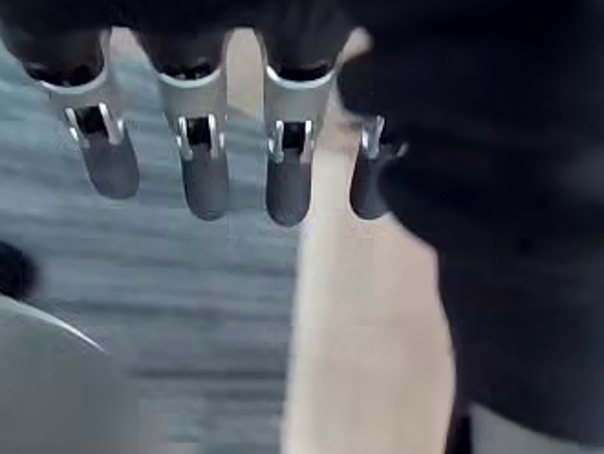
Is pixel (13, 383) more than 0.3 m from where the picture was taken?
No.
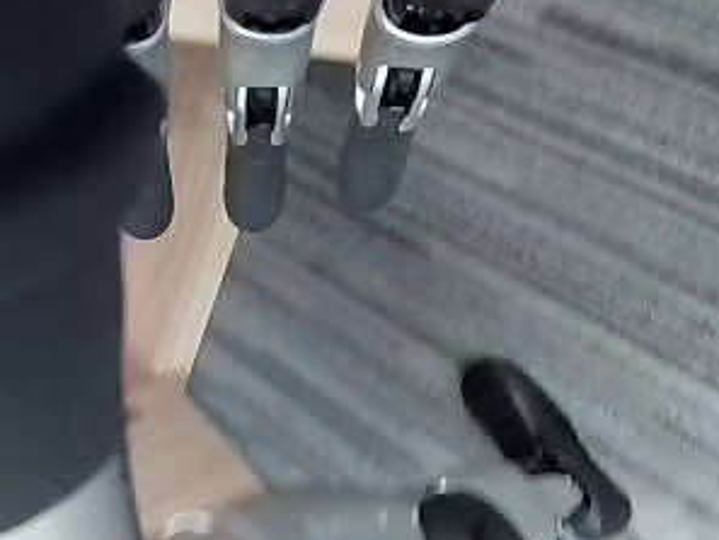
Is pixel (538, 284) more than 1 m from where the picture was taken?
No.
